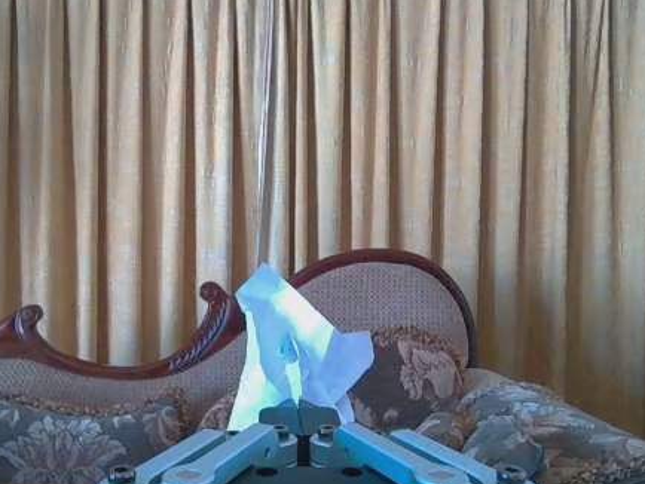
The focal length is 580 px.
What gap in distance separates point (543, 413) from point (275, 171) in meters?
1.382

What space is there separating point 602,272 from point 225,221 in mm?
1541

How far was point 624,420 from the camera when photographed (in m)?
2.411

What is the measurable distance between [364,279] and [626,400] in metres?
1.390

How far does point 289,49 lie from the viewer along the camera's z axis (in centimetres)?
234.6

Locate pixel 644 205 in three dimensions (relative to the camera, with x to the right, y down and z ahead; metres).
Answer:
(1.279, -0.141, 2.457)

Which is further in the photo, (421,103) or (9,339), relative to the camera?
(421,103)

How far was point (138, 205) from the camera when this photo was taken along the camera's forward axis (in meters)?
2.245

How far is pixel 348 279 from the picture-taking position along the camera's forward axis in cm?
177.1

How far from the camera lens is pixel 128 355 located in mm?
2205

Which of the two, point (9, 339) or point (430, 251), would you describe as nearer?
point (9, 339)

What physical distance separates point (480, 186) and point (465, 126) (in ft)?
0.803

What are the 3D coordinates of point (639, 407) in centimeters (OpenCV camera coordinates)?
(127.6, 67.3, 241.9)

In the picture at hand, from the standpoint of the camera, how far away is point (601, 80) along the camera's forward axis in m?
2.501

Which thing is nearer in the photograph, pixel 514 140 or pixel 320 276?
pixel 320 276

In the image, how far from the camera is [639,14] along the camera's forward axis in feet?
8.249

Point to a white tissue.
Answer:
[295, 339]

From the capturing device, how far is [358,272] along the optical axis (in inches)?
70.11
